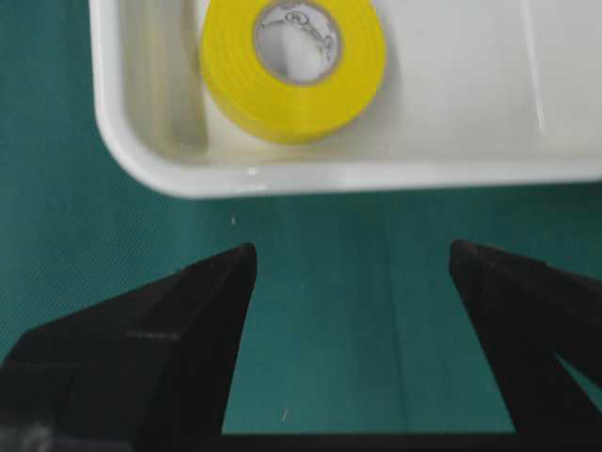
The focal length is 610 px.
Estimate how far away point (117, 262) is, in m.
0.235
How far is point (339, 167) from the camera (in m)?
0.218
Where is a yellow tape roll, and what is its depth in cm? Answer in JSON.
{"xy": [278, 110], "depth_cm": 23.6}
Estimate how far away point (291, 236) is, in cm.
25.6
